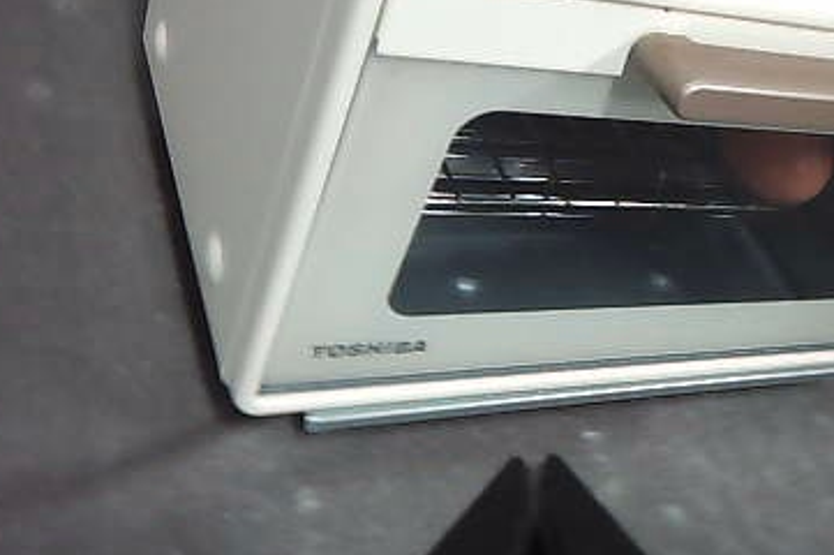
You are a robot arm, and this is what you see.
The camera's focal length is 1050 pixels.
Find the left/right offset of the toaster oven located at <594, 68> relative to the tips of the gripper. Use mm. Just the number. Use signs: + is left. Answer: -15
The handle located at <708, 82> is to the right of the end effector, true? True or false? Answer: true
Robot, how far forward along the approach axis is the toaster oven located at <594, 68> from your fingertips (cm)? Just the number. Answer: 18.1
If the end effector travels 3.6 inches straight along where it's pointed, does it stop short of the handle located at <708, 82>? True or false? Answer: true
